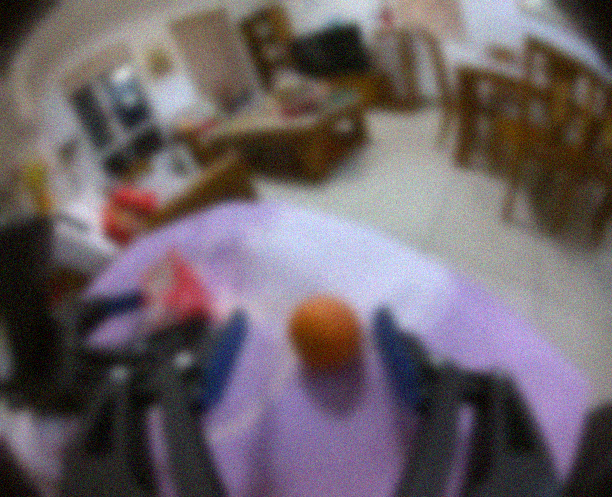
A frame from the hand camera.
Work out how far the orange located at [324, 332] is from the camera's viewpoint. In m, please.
0.10
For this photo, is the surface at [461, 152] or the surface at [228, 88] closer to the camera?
surface at [461, 152]
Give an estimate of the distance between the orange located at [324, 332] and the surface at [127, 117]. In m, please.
3.79
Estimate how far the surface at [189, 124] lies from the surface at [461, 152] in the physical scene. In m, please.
3.06
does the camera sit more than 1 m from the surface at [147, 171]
yes
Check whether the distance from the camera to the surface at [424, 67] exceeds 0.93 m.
yes
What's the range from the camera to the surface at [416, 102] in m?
2.24
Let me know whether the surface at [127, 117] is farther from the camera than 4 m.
no
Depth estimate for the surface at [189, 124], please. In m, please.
2.48
